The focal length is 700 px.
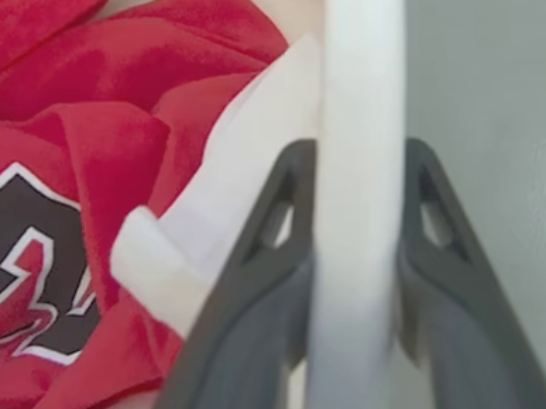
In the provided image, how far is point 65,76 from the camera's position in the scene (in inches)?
9.20

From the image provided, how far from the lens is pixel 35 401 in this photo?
0.225 meters

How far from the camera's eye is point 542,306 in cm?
21.8

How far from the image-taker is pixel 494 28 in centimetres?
22.8

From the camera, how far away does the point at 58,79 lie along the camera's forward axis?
0.769ft

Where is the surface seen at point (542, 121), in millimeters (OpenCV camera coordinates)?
(88, -27, 221)

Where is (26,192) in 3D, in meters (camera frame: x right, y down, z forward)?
(-0.073, -0.004, 0.214)

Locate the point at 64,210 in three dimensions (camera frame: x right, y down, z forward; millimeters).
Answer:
(-62, 1, 217)

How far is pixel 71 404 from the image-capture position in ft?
0.695

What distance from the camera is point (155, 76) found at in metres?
0.229

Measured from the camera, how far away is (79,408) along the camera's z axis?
21.4 cm

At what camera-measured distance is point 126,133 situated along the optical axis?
20.6 centimetres
